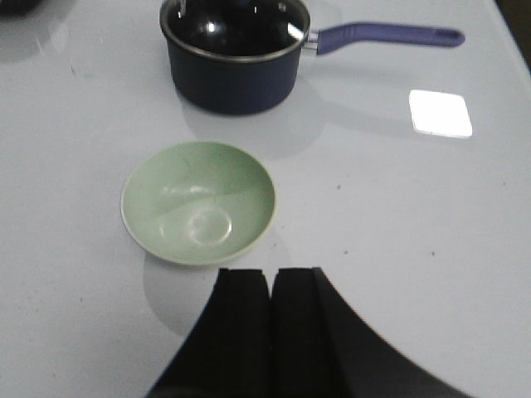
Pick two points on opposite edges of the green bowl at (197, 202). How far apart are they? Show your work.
True size ≈ 13.5 cm
Edges: (121, 203), (275, 203)
Size in pixels = 275 - 121 = 154 px
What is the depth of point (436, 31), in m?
0.462
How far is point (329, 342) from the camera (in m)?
0.085
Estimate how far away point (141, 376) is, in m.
0.325
